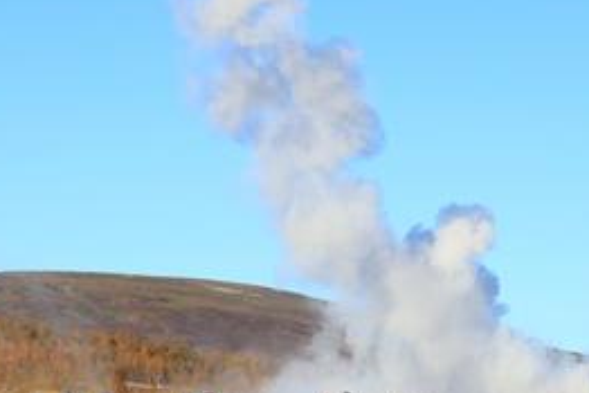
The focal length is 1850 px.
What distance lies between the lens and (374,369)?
70.1 metres

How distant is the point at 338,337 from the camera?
73.4m

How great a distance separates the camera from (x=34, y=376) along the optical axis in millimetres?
77214

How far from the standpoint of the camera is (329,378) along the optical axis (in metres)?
72.7

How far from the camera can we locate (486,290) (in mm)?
68671

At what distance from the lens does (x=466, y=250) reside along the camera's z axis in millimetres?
67804

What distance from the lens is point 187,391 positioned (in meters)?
77.8

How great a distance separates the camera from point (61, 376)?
3065 inches

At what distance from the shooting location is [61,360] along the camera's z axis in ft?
262
